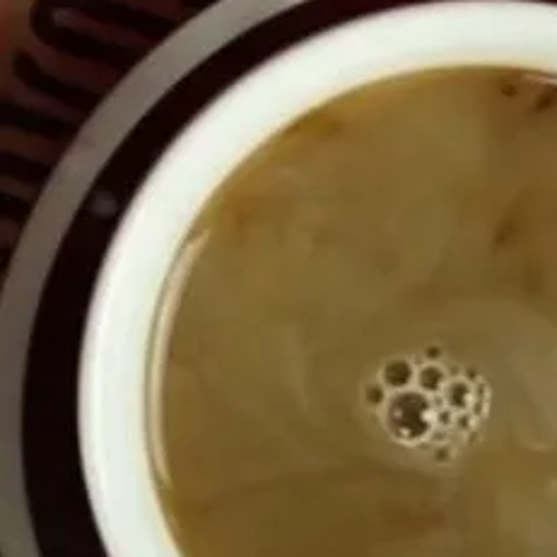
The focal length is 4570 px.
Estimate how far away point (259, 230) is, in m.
0.53
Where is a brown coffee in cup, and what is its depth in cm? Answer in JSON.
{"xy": [478, 401], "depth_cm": 52.8}
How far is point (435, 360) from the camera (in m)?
0.53
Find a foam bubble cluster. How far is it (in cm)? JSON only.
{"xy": [427, 403], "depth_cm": 52.9}
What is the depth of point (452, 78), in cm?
52.6
